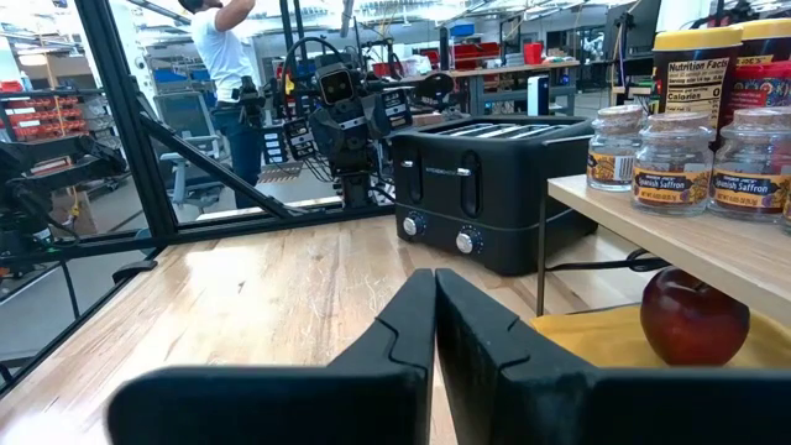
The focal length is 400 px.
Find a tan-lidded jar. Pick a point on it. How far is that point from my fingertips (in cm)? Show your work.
Where the fingertips would meet: at (432, 289), depth ≈ 10.9 cm
Tan-lidded jar: at (674, 158), depth ≈ 23.9 cm
Ahead = object depth - fingertip depth = 23.9 - 10.9 = 13.0 cm
Right of the fingertips ≈ 15.9 cm
Down from the fingertips ≈ -5.6 cm
Total distance = sqrt(ahead^2 + right^2 + down^2) = sqrt(13.0^2 + 15.9^2 + (-5.6)^2) = 21.3 cm
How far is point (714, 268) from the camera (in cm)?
18.6
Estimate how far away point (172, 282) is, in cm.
54.1
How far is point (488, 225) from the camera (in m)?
0.486
